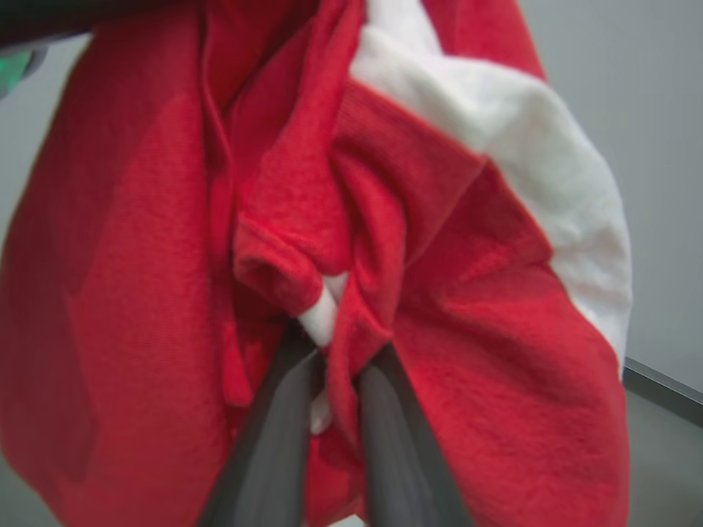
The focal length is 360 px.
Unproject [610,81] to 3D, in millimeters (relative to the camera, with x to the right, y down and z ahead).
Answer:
(294, -207, 419)

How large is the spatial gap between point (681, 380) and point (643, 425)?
93mm

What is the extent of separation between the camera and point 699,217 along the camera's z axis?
43.7 cm

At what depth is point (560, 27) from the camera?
41.7cm

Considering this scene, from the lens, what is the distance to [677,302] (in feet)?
1.625

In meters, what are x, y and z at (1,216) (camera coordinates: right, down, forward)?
(-0.399, -0.054, 0.366)

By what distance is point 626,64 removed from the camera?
0.404 meters

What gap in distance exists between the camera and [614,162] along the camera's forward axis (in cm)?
45.8

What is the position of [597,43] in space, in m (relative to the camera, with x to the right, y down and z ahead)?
(0.274, -0.245, 0.408)

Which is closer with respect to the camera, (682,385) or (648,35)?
(648,35)

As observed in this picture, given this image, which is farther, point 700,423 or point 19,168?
point 700,423

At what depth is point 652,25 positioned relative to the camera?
1.230ft

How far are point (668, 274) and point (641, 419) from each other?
0.844 feet

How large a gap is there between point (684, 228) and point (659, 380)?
0.254 m

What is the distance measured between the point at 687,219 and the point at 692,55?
7.24 inches

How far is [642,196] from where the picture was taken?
1.507ft

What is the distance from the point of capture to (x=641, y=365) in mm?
567

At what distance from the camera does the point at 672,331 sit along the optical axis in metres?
0.517

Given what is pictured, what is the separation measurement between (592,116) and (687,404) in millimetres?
459

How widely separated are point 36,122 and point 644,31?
661 mm
